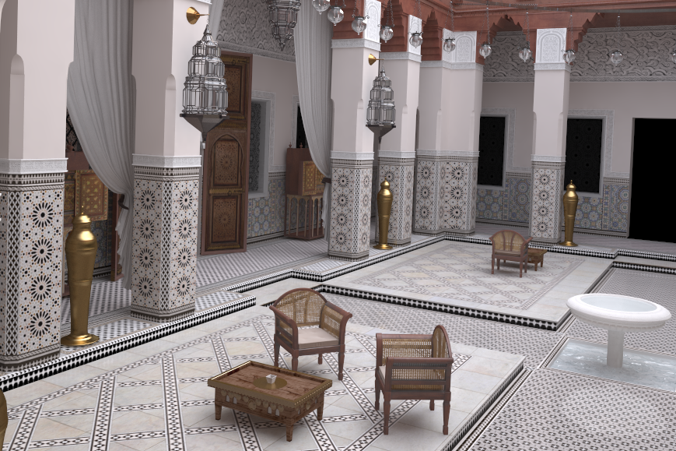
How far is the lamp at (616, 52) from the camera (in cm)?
459.4
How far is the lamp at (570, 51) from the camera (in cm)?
461.9
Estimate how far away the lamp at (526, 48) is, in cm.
457.5
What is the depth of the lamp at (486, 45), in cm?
446.2
